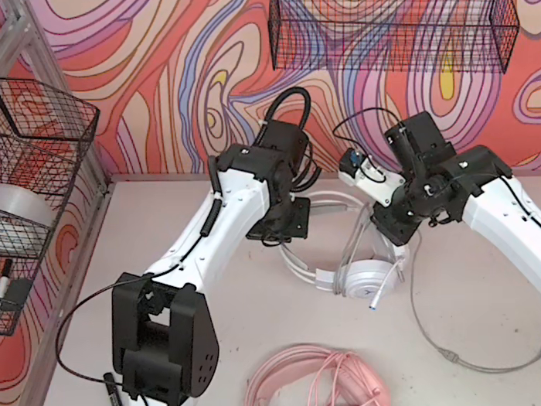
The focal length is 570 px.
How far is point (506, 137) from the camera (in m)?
1.231
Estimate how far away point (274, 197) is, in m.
0.718
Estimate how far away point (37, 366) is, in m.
0.998
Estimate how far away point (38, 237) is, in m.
0.740
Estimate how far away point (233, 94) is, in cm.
112.7
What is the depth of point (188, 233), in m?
0.608
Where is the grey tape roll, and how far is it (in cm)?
(8, 217), 71.2 cm
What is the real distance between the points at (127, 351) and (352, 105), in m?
0.738
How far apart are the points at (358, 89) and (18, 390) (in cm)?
82.1
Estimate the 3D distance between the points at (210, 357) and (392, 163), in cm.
34.2
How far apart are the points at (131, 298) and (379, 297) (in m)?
0.368
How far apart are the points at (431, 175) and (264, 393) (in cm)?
43.9
